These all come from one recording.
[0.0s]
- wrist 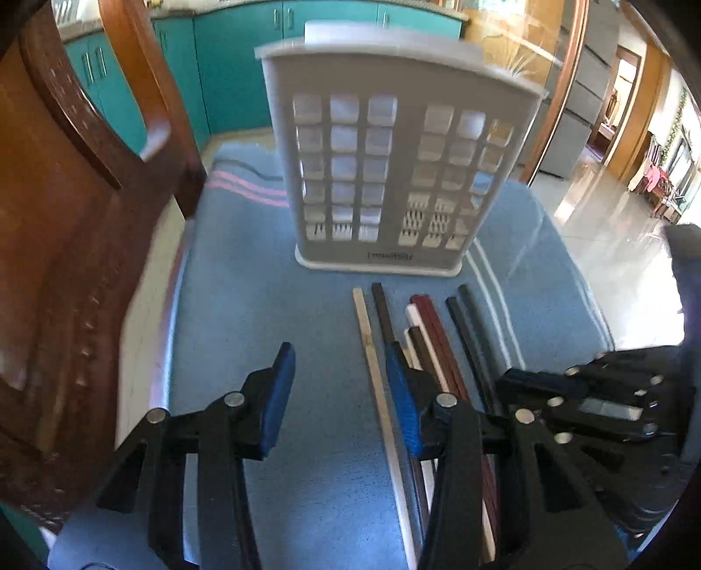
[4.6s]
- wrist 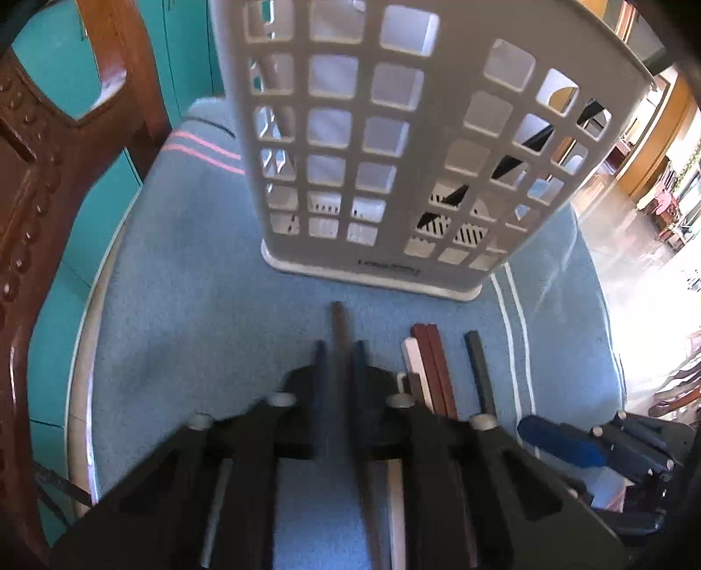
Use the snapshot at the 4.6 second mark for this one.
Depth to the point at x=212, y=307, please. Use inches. About 5.1 inches from the camera.
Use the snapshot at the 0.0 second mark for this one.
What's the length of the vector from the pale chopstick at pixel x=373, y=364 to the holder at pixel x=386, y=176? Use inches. I'd say 4.5 inches.
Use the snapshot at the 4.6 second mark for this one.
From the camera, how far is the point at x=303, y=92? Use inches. The camera is 2.4 inches from the point at x=303, y=92.
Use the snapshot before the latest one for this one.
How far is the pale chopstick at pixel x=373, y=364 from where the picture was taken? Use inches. About 6.5 inches.
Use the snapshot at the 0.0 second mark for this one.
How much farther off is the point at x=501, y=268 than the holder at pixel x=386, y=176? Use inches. Around 2.8 inches deeper.
